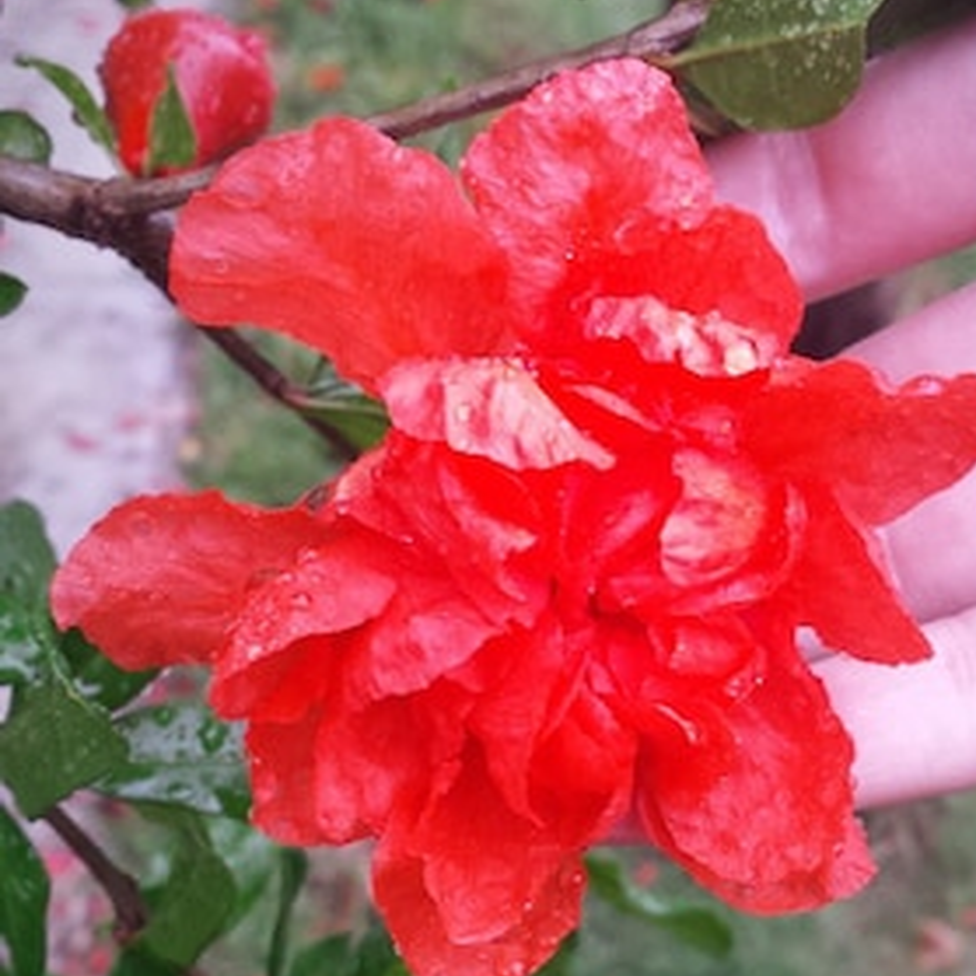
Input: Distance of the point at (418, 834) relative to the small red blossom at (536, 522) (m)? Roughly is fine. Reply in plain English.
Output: A straight line from the small red blossom at (536, 522) to the point at (418, 834) would be 0.02 metres long.
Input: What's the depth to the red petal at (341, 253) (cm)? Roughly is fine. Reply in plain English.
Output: The range from the camera to the red petal at (341, 253) is 19 centimetres.
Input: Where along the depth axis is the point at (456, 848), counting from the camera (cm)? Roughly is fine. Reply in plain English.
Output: The distance between the lens and the point at (456, 848) is 19 centimetres.
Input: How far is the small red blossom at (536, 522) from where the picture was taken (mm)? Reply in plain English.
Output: From where the picture was taken, the small red blossom at (536, 522) is about 186 millimetres away.
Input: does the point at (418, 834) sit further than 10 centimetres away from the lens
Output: yes
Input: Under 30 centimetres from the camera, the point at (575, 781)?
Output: yes
